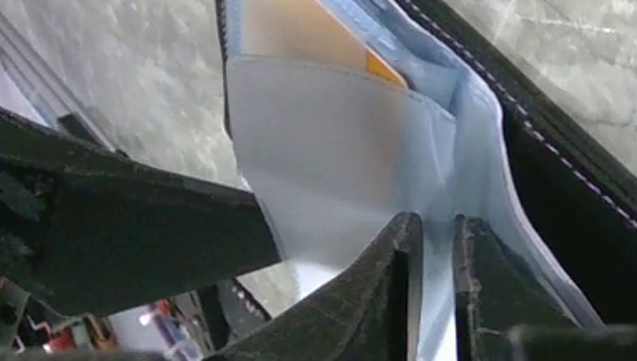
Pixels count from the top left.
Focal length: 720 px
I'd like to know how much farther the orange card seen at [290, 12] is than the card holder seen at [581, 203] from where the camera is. Something like 0.051 m.
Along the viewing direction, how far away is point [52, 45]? It's about 0.475 m away.
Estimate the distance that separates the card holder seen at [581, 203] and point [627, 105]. Looks like 0.021 m.
